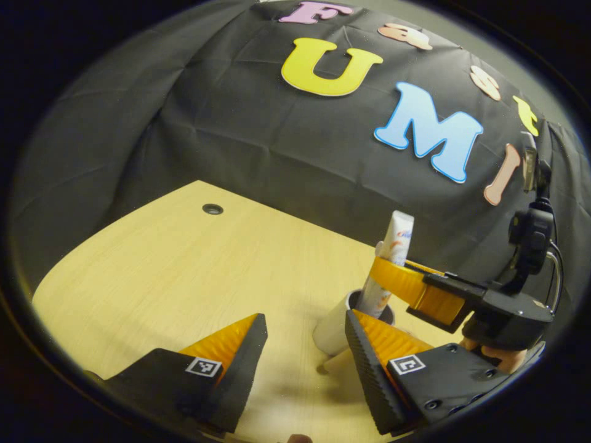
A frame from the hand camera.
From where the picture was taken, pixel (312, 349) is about 25.2 centimetres away.
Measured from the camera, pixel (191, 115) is 61.6 centimetres away.
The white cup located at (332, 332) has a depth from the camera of 24.3 centimetres.
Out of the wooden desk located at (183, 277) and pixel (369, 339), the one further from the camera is the wooden desk located at (183, 277).
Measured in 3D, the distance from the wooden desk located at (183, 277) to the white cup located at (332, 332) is 26.9 centimetres.
